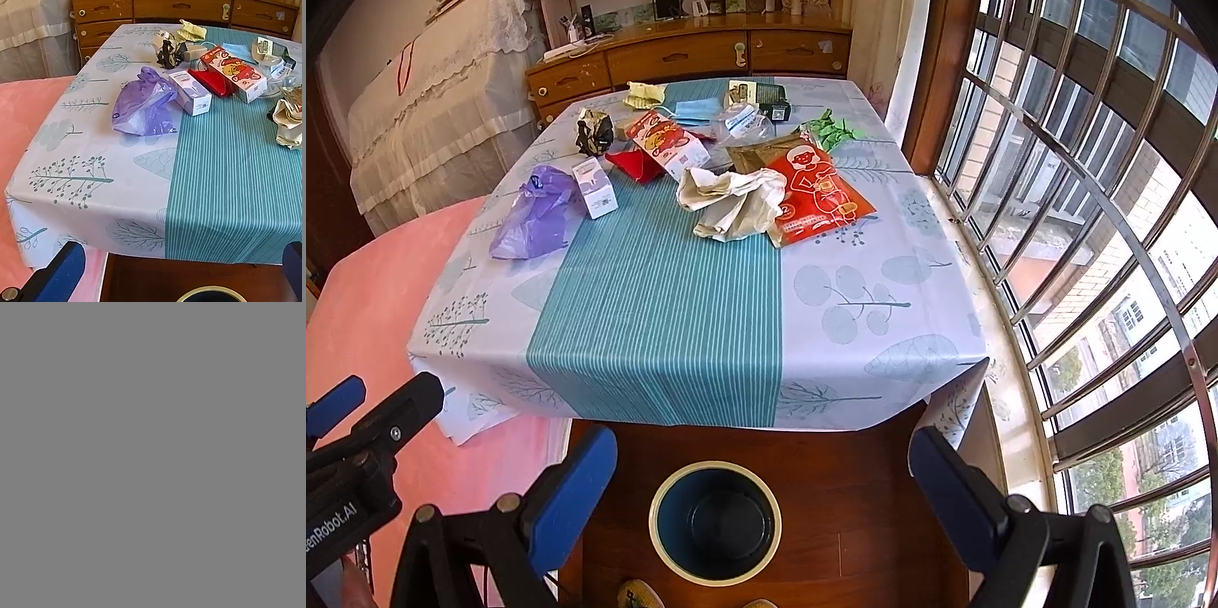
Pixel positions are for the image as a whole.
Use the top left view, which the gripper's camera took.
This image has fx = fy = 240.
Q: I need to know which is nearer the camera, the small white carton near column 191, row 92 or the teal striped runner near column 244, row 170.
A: The teal striped runner
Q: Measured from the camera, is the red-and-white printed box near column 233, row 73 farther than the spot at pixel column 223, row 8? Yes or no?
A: No
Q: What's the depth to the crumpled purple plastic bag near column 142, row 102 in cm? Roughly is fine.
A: ~31 centimeters
